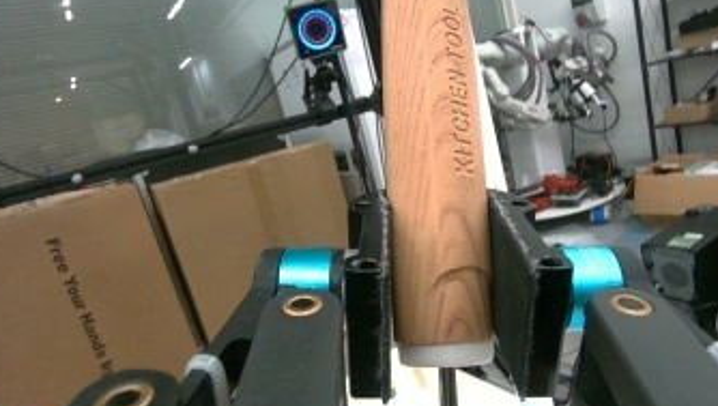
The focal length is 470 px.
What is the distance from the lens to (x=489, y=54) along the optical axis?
282.3cm

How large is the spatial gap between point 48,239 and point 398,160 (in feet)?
6.079

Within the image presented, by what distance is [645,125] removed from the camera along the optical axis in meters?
2.872

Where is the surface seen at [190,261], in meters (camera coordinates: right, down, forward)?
(-0.654, 0.228, 1.861)

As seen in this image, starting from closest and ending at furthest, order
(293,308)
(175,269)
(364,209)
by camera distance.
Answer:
(293,308), (364,209), (175,269)

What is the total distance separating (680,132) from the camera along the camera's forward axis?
2.703m

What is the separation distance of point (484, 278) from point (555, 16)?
3657mm

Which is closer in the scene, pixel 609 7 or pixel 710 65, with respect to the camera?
pixel 710 65

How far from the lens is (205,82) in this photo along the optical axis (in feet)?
8.128

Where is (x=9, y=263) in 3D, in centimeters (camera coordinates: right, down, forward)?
(-113.2, 19.7, 157.9)

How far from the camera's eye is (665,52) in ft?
8.889

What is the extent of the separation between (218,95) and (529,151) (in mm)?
1892

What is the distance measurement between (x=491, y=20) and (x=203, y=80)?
6.156ft

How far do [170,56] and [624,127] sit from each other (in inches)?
109.07

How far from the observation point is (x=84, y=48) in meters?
2.222

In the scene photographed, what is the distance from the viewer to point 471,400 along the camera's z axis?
20.85 inches

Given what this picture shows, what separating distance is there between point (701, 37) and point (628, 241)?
119.4cm

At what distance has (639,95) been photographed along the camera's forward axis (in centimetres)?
286.9

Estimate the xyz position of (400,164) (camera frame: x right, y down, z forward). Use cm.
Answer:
(1.0, -0.9, 10.8)

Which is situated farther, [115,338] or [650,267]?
[115,338]

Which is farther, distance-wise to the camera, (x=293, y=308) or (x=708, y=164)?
(x=708, y=164)

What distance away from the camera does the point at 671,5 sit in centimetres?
263.9

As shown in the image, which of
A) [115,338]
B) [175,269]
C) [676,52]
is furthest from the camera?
[676,52]
